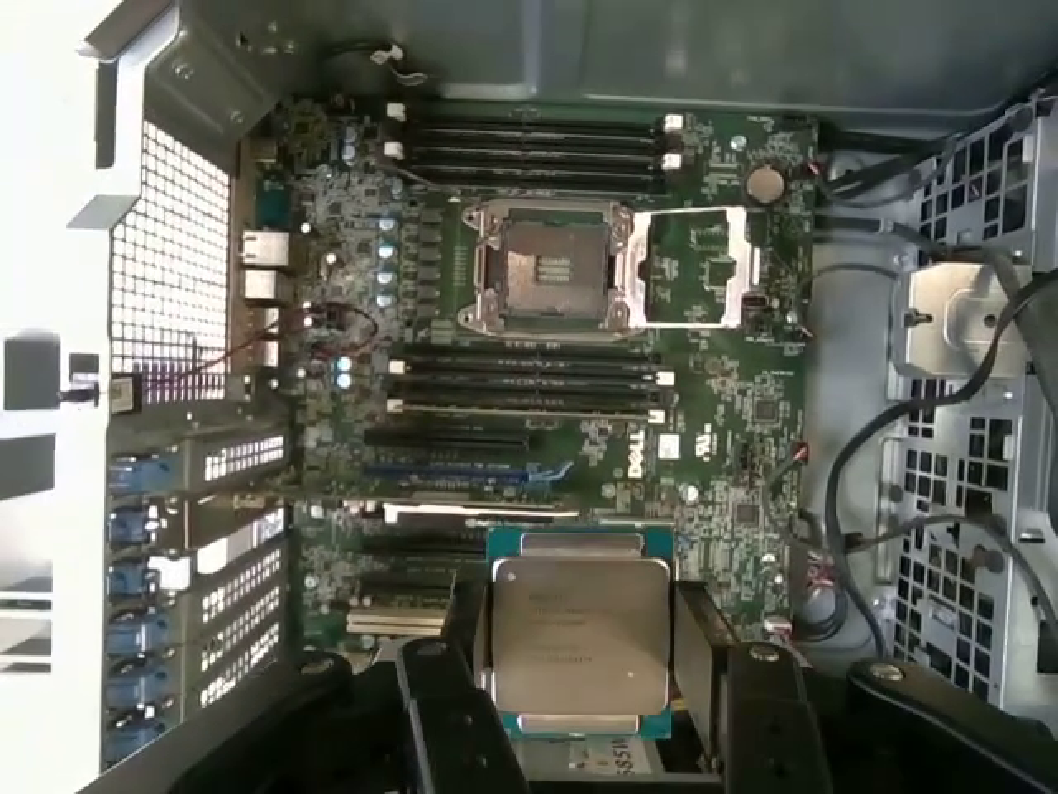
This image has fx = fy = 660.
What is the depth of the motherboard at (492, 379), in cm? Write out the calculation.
Physical span ≈ 29.0 cm
Opposite edges: (284, 373), (804, 388)
Apparent span = √((804 - 284)² + (388 - 373)²) = 520 px
Depth = focal length · physical span / apparent span = 660 · 29.0 / 520 = 36.8 cm
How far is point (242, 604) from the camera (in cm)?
31.2
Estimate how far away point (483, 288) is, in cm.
35.9
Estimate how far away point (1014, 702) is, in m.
0.292
